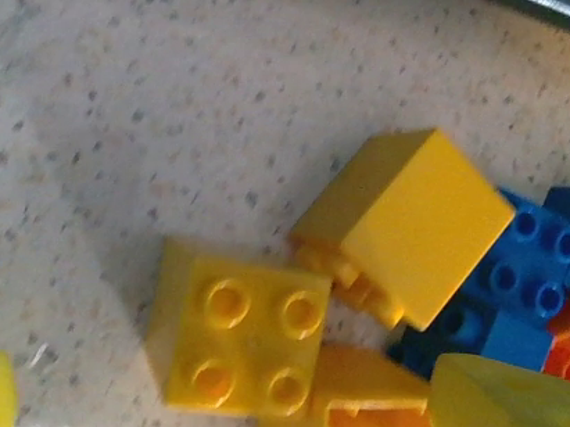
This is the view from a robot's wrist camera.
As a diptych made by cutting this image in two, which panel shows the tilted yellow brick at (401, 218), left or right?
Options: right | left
right
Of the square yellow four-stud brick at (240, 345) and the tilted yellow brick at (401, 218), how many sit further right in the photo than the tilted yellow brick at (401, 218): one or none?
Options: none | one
none
